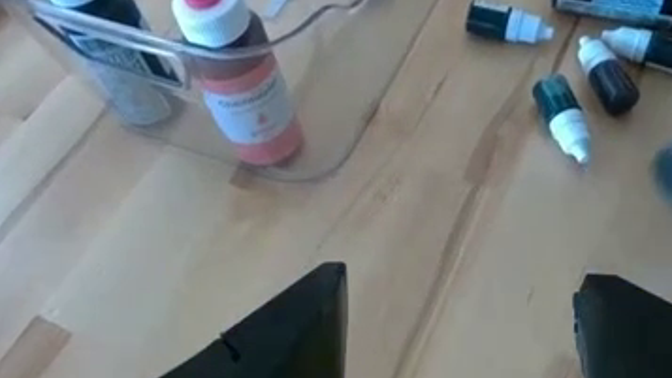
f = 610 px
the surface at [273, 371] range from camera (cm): 6.7
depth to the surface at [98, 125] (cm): 35.4
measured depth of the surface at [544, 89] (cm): 29.6
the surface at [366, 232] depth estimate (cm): 29.1
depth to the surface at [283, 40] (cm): 21.5
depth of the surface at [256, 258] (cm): 29.4
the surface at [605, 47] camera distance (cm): 30.4
